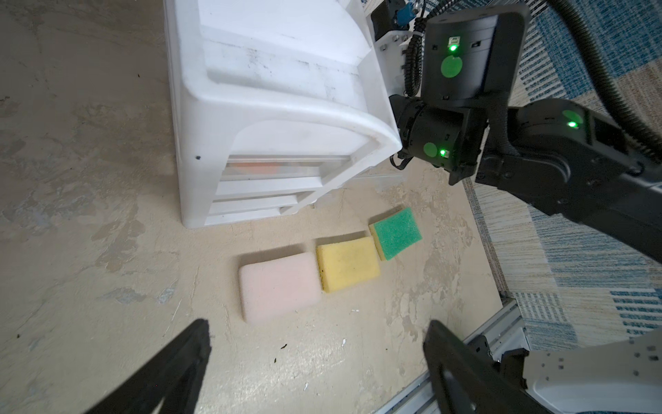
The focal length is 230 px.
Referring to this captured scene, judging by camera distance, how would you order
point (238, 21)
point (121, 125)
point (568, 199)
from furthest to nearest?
point (121, 125)
point (568, 199)
point (238, 21)

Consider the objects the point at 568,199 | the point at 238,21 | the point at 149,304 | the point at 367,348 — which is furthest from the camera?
the point at 367,348

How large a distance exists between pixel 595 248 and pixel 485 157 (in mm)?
598

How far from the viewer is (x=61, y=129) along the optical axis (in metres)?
0.27

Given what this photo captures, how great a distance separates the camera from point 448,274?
0.54 metres

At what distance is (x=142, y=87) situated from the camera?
327mm

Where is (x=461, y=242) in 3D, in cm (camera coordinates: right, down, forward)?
(36.7, 10.1, 60.0)

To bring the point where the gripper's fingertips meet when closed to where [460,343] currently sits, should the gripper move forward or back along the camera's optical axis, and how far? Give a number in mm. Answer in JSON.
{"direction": "back", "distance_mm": 18}

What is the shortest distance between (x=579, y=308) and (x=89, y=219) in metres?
0.96

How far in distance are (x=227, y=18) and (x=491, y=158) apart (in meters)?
0.22

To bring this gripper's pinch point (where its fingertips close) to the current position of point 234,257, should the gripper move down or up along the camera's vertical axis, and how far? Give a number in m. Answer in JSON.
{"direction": "down", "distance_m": 0.024}

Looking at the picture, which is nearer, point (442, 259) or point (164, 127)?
point (164, 127)

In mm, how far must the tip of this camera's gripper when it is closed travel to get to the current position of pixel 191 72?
115

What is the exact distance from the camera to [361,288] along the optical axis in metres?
0.42

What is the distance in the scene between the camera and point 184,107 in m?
0.10

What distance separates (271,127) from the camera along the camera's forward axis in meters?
0.14

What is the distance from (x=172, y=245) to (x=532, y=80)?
85.2 centimetres

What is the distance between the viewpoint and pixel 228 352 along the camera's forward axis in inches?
11.63

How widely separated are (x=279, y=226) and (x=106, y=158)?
233mm

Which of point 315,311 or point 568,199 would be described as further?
point 315,311

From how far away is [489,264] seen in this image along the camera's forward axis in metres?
0.67

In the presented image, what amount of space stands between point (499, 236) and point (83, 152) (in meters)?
0.92

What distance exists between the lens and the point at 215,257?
0.32 meters

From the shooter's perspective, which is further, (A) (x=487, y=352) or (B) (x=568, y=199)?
(A) (x=487, y=352)

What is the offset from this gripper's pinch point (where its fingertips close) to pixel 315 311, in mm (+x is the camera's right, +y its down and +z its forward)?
(-8, 113, 270)

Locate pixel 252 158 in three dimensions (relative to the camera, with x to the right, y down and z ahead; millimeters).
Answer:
(-50, -29, 170)

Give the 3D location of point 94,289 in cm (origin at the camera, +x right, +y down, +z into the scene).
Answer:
(-24.5, 9.0, 25.2)
